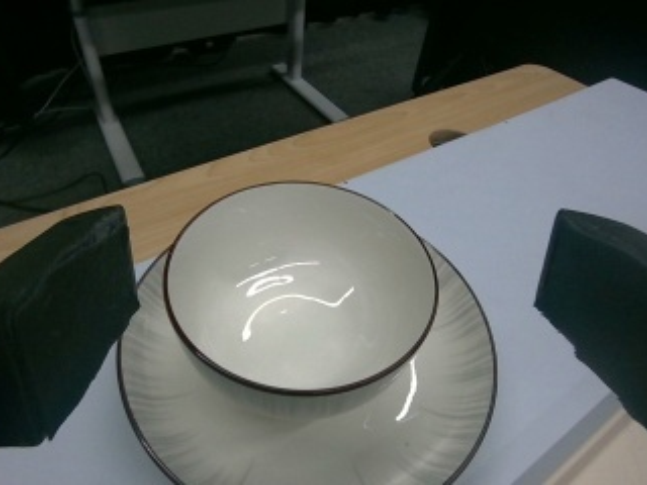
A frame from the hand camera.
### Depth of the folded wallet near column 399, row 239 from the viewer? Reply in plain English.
This photo doesn't show any folded wallet.

### Please determine how far apart pixel column 381, row 439 and pixel column 253, row 122 are. Reply in plain English.
Just about 151.1 cm.

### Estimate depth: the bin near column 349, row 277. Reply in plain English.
No bin in view, so I can't say.

### Which is closest to the camera between the bowl near column 302, row 294 and pixel column 245, row 120? Reply in plain English.
Should be the bowl near column 302, row 294.

